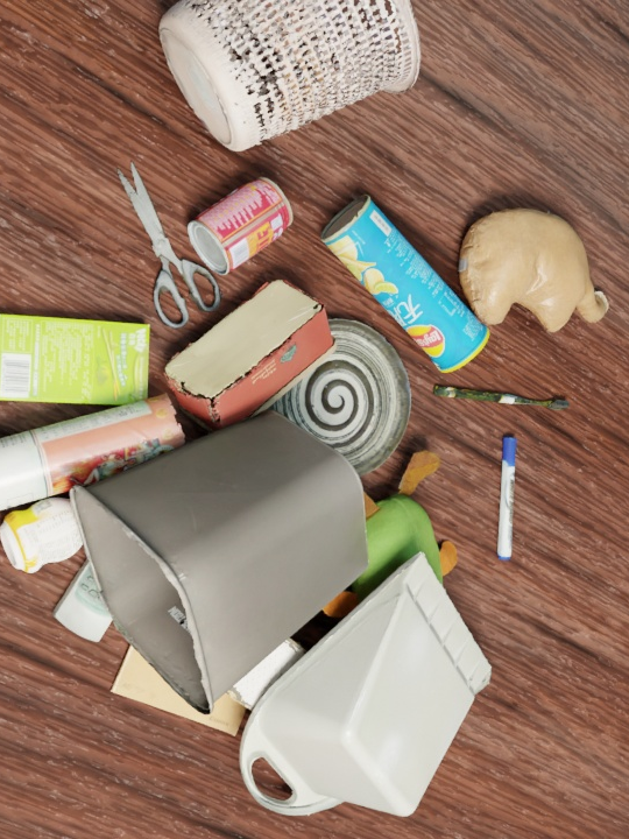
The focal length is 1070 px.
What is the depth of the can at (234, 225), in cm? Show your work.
Opposite edges: (197, 254), (285, 194)
True size parallel to the image plane ≈ 11.0 cm
Size in pixels = √((285 − 197)² + (254 − 194)²) = 107 px
Distance from the camera = focal length × true size / size in pixels = 1070 × 11.0 / 107 = 110.0 cm
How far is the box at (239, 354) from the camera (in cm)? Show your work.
Opposite edges: (183, 409), (318, 302)
True size parallel to the image plane ≈ 17.7 cm
Size in pixels = √((318 − 183)² + (409 − 302)²) = 172 px
Distance from the camera = focal length × true size / size in pixels = 1070 × 17.7 / 172 = 110.1 cm
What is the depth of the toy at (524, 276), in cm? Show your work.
Opposite edges: (464, 295), (605, 295)
True size parallel to the image plane ≈ 16.5 cm
Size in pixels = 605 − 464 = 141 px
Distance from the camera = focal length × true size / size in pixels = 1070 × 16.5 / 141 = 125.2 cm
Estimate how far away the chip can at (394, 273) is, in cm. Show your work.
Opposite edges: (339, 211), (472, 360)
True size parallel to the image plane ≈ 22.2 cm
Size in pixels = √((472 − 339)² + (360 − 211)²) = 200 px
Distance from the camera = focal length × true size / size in pixels = 1070 × 22.2 / 200 = 118.8 cm
